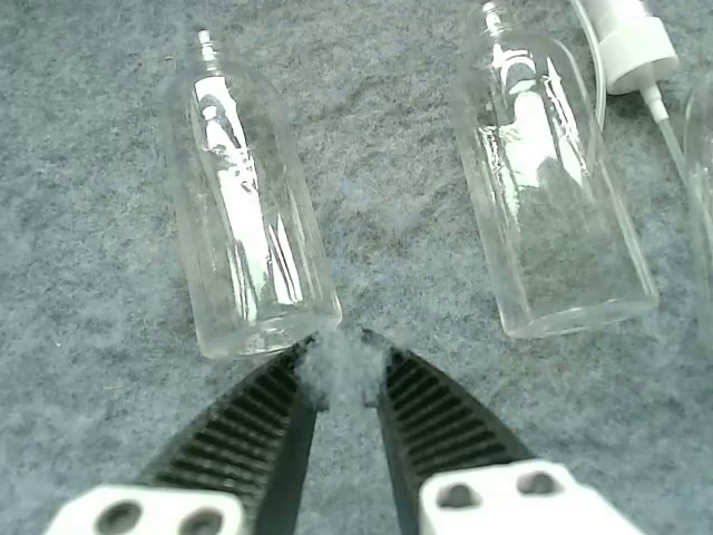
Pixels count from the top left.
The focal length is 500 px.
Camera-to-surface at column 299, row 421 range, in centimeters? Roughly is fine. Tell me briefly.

Around 11 centimetres.

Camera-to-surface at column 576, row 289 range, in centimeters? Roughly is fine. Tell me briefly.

Around 14 centimetres.

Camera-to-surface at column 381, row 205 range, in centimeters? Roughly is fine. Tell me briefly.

Around 18 centimetres.

